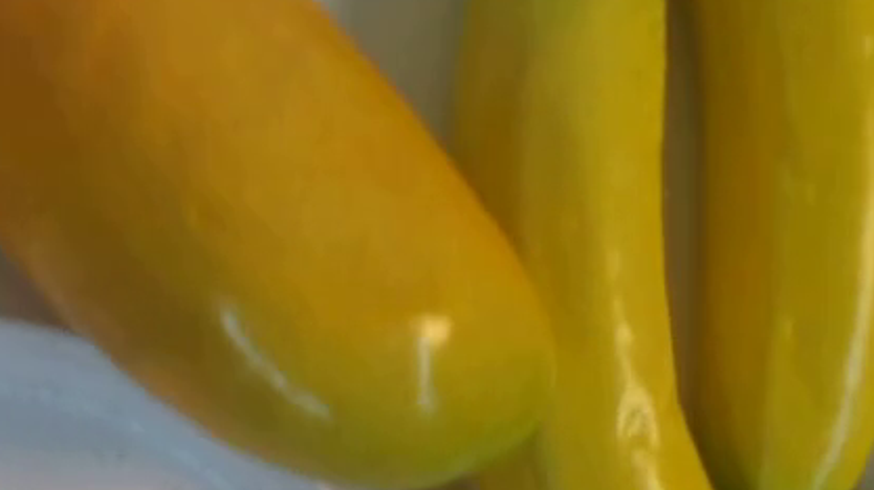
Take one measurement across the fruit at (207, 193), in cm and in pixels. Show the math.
Physical span ≈ 6.1 cm
Edge pixels: (63, 317), (366, 58)
Span in pixels = √((366 − 63)² + (317 − 58)²) = 399 px
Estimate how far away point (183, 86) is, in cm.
17.6
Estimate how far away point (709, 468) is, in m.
0.25
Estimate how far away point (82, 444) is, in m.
0.24
